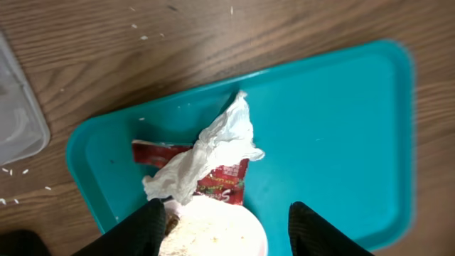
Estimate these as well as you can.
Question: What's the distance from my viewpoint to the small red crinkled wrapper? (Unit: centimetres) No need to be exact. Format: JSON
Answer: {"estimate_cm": 27}

